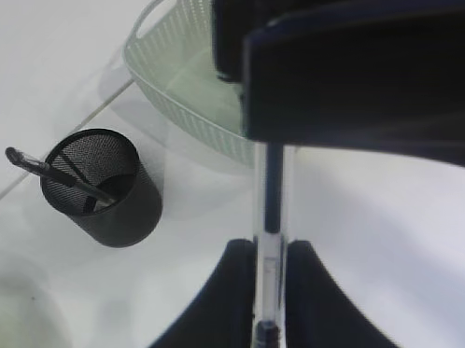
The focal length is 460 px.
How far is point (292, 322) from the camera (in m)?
0.101
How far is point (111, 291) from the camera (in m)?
0.450
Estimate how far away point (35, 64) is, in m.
0.575
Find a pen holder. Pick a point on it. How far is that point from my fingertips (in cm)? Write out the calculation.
Where the fingertips would meet: pixel (269, 274), depth ≈ 12.0 cm
Pen holder: pixel (99, 157), depth ≈ 45.1 cm
Ahead = object depth - fingertip depth = 45.1 - 12.0 = 33.1 cm
Right of the fingertips ≈ -16.1 cm
Down from the fingertips ≈ -2.8 cm
Distance = √(ahead² + right² + down²) = √(33.1² + (-16.1)² + (-2.8)²) = 36.9 cm
